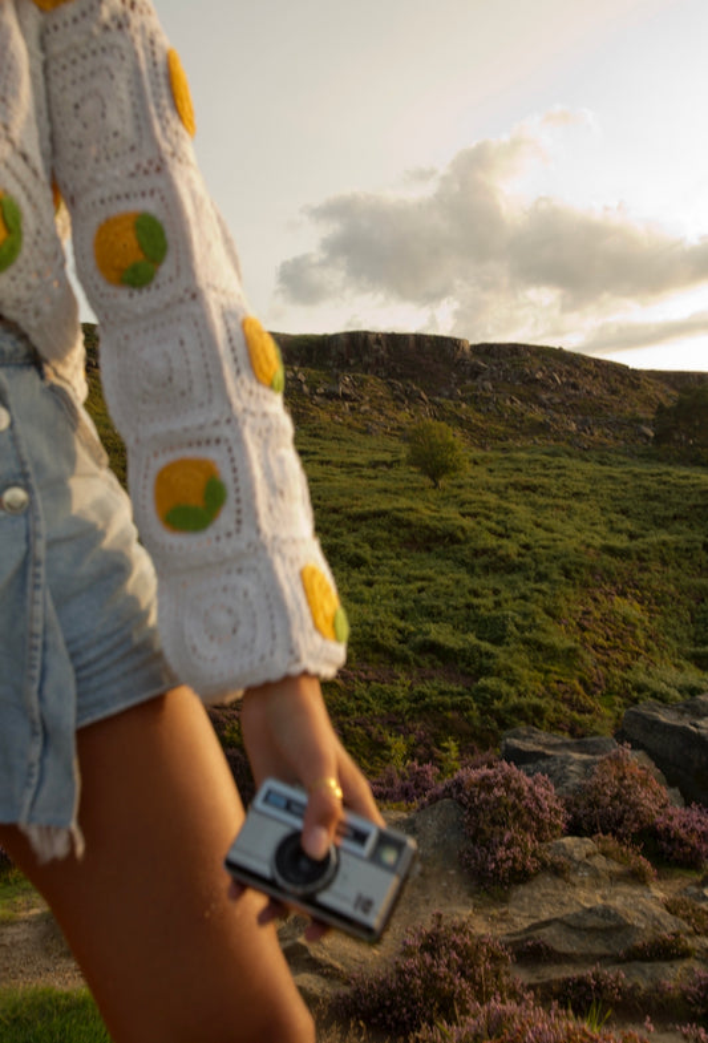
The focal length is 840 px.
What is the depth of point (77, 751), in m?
0.670
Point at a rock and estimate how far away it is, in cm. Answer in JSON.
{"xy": [567, 758], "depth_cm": 315.8}
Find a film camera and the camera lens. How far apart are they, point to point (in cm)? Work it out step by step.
Film camera: pixel (327, 880), depth ≈ 59.0 cm
Camera lens: pixel (302, 866), depth ≈ 59.9 cm
Offset across the image ≈ 1.9 cm
Depth offset = 59.9 - 59.0 = 0.9 cm
Total distance = √(offset across the image² + depth offset²) = √(1.9² + 0.9²) = 2.1 cm
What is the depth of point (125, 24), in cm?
72.0
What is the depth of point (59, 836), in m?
0.647
